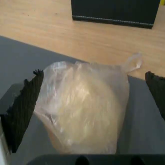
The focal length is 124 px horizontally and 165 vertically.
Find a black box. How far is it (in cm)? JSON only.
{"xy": [116, 4], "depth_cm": 27.3}
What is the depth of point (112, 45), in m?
0.251
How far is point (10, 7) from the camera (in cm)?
39.2
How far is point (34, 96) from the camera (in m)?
0.104
